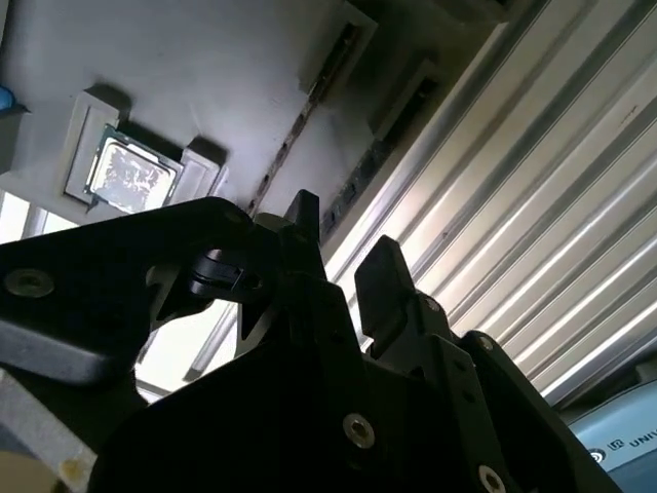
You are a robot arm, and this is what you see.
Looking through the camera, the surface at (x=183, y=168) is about 19 cm away.
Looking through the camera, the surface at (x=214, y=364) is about 27 cm away.
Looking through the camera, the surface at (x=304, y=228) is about 12 cm away.
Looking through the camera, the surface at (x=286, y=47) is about 17 cm away.
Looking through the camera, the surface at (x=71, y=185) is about 19 cm away.
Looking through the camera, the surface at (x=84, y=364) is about 6 cm away.
